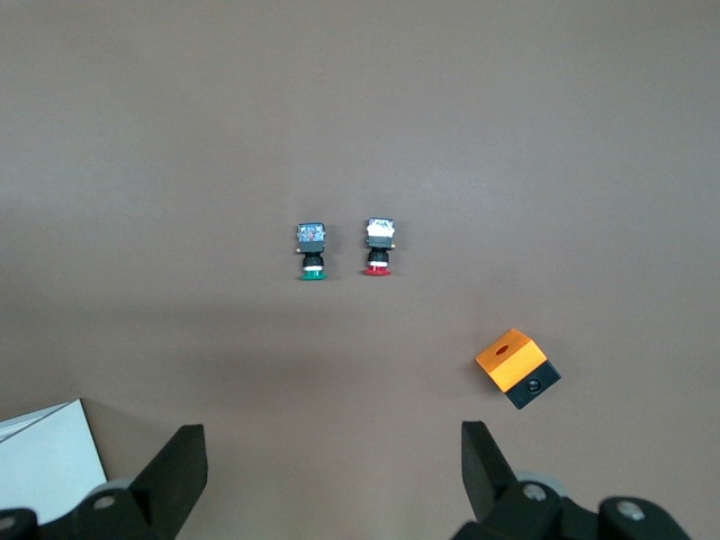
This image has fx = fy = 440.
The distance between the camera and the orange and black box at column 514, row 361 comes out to 56cm.
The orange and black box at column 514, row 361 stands 8cm high.
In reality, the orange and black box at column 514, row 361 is 7cm wide.
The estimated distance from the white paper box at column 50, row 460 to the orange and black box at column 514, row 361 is 62cm.
